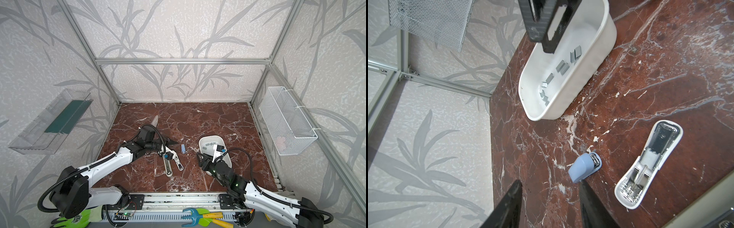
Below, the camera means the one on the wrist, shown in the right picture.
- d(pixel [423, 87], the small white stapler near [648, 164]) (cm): 88
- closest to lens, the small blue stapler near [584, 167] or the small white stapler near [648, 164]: small white stapler
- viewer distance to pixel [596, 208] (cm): 6
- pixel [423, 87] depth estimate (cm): 62
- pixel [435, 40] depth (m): 0.45
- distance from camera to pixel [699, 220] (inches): 5
